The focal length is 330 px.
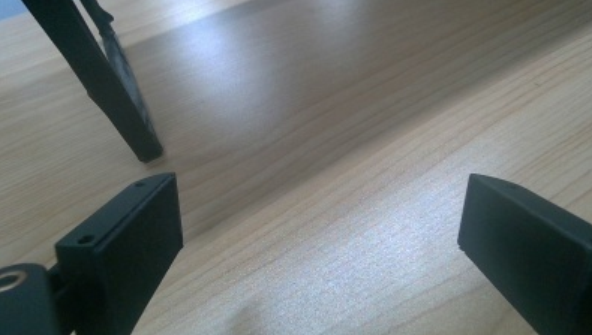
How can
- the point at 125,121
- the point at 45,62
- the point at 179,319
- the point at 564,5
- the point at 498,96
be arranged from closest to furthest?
the point at 179,319 < the point at 125,121 < the point at 498,96 < the point at 564,5 < the point at 45,62

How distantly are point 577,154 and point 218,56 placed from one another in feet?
0.752

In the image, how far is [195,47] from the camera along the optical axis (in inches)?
10.45

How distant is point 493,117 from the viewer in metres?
0.170

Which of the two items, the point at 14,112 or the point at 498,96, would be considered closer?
the point at 498,96

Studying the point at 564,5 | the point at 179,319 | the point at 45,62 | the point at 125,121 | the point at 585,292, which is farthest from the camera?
the point at 45,62

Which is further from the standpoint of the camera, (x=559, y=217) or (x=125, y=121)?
(x=125, y=121)

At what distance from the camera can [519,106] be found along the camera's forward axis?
0.568ft

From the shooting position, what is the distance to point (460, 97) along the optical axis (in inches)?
7.21

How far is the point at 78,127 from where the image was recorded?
21.6cm

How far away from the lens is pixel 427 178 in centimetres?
15.1

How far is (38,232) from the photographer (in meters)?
0.162

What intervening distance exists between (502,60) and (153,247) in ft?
0.720

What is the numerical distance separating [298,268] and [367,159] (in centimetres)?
6.5

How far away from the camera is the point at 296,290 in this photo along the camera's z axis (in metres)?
0.126

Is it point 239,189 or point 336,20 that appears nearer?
point 239,189

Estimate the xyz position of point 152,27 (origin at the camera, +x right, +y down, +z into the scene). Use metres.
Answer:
(-0.136, -0.132, 0.304)

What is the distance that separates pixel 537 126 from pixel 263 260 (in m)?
0.149

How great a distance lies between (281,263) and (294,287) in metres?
0.012

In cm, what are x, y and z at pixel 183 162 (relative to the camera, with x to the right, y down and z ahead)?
(-6.3, -0.3, 18.0)

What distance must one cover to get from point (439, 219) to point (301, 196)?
6.1 cm

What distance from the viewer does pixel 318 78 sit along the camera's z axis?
0.214m

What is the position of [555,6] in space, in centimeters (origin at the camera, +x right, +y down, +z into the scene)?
(18.3, -11.4, 23.0)
